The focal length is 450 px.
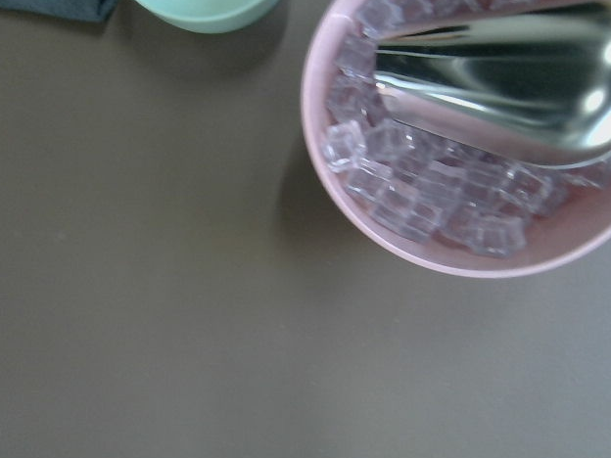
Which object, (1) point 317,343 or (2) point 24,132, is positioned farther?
(2) point 24,132

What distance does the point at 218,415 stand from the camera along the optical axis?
0.337 metres

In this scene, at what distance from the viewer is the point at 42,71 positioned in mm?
368

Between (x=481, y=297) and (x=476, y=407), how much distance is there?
0.256ft

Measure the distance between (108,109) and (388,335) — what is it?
280 millimetres

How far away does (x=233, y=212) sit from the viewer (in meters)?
0.347

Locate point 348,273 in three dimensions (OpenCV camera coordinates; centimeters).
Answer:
(3.2, 3.3, 33.7)

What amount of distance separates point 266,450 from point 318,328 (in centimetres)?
9.7

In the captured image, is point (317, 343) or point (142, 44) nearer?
point (317, 343)

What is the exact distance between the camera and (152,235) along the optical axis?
0.351 m

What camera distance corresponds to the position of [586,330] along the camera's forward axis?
1.056 ft

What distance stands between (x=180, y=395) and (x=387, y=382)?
0.506ft

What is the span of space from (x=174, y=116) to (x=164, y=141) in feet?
0.069

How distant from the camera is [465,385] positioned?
1.067 feet

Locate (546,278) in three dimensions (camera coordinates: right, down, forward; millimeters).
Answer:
(174, 36, 326)

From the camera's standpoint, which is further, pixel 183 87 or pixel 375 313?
pixel 183 87

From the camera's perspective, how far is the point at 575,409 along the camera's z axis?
12.54 inches

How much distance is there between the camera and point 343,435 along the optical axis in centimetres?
32.9

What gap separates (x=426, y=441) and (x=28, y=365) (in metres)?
0.306

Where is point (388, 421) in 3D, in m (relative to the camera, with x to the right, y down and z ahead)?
(0.060, 0.139, 0.327)

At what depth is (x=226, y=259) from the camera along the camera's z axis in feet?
1.131
